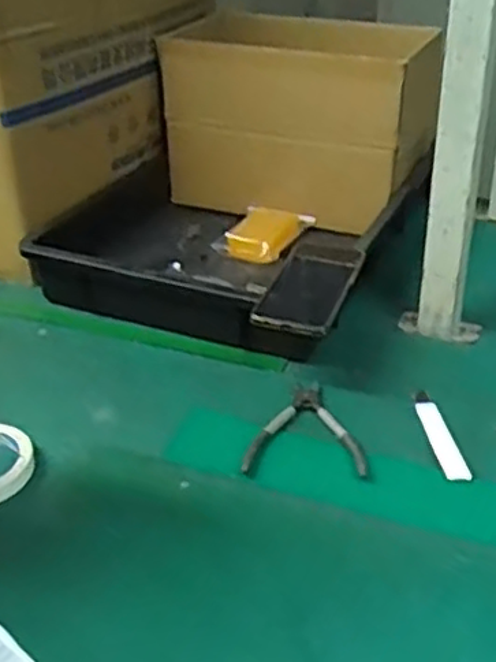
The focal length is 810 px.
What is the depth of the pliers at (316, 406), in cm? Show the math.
Edge pixels: (240, 466), (369, 466)
Physical size parallel to the image plane ≈ 12.0 cm
Size in the image = 369 − 240 = 129 px
Depth = focal length × physical size / size in the image = 810 × 12.0 / 129 = 75.3 cm
